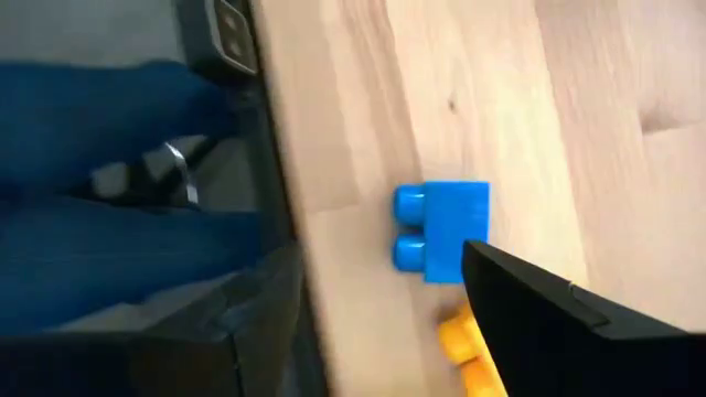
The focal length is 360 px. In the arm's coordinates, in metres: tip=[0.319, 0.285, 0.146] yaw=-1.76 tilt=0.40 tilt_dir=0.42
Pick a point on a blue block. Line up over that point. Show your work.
Blue block: at (441, 229)
Spot straight below the gripper: (414, 222)
Gap right in the picture ≈ 0.016 m
Gap up in the picture ≈ -0.004 m
Picture right, in the arm's axes = (cos(yaw), sin(yaw)) = (cos(-1.76), sin(-1.76)) = (-0.188, -0.982)
Picture up, in the arm's axes = (-sin(yaw), cos(yaw)) = (0.982, -0.188)
Move = gap right × picture right + gap up × picture up = 0.016 × (-0.188, -0.982) + (-0.004) × (0.982, -0.188) = (-0.007, -0.015) m
Target = tip + move = (0.319, 0.285) + (-0.007, -0.015) = (0.312, 0.270) m
Length of the move = √((-0.007)² + (-0.015)²) = 0.017 m
Lined up before the move (within 0.02 m)? 0.017 < 0.02, so yes
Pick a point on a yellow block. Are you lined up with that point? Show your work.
Yellow block: at (466, 342)
Spot straight below the gripper: (414, 222)
Gap right in the picture ≈ 0.031 m
Gap up in the picture ≈ -0.073 m
Picture right, in the arm's axes = (cos(yaw), sin(yaw)) = (cos(-1.76), sin(-1.76)) = (-0.188, -0.982)
Picture up, in the arm's axes = (-sin(yaw), cos(yaw)) = (0.982, -0.188)
Move = gap right × picture right + gap up × picture up = 0.031 × (-0.188, -0.982) + (-0.073) × (0.982, -0.188) = (-0.078, -0.017) m
Target = tip + move = (0.319, 0.285) + (-0.078, -0.017) = (0.241, 0.268) m
Length of the move = √((-0.078)² + (-0.017)²) = 0.080 m
Lined up (within 0.02 m)? 0.080 ≥ 0.02, so no
